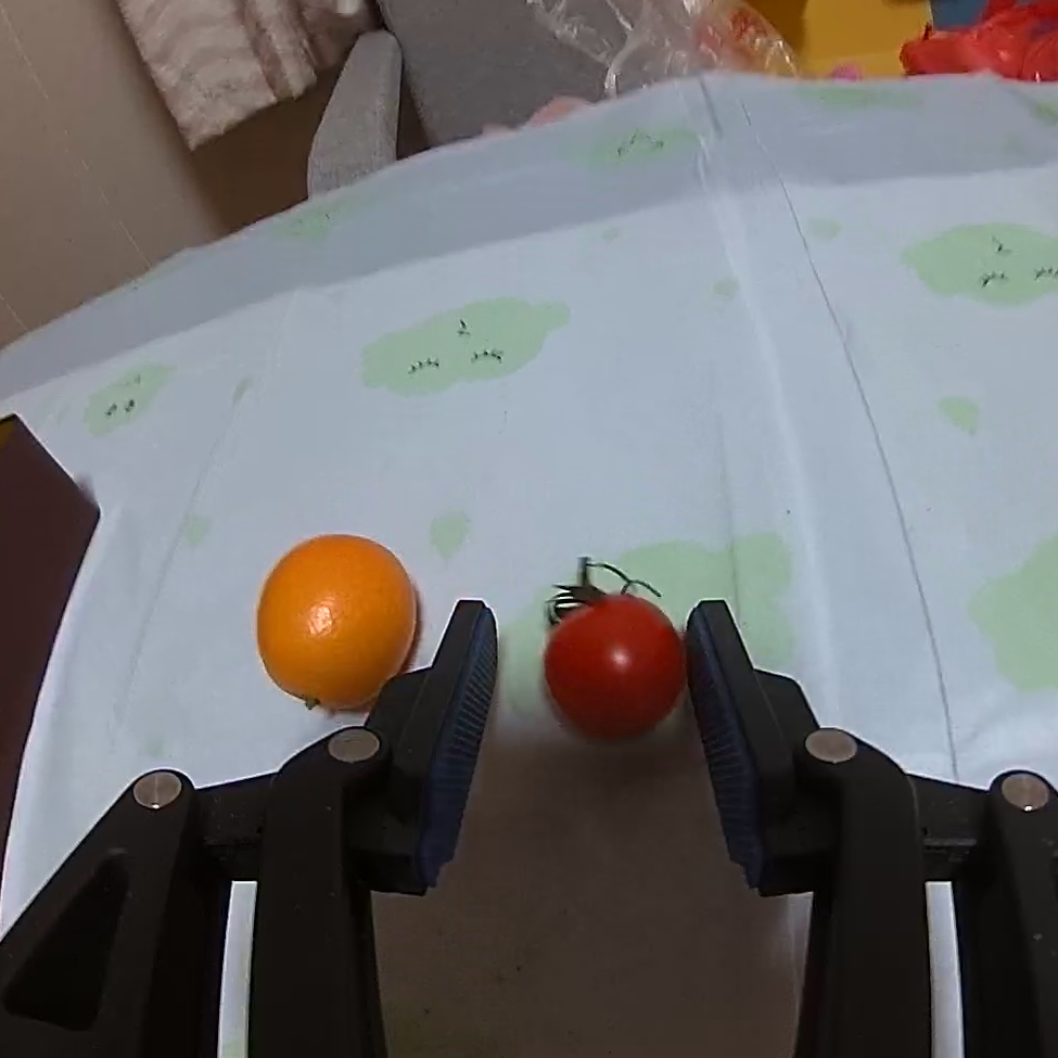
If the image's left-right axis were reversed, which side of the orange seen at (334, 625) would the red tomato seen at (612, 660) be on: right or left?
left
If a visual-servo error is the orange seen at (334, 625)'s pixel position minus the red tomato seen at (612, 660)'s, does the x part of that error point right or left?
left
Suppose a camera move to centre the plastic bag seen at (1040, 38) is too small. Which side of centre will the plastic bag seen at (1040, 38) still be on, left or right?
right
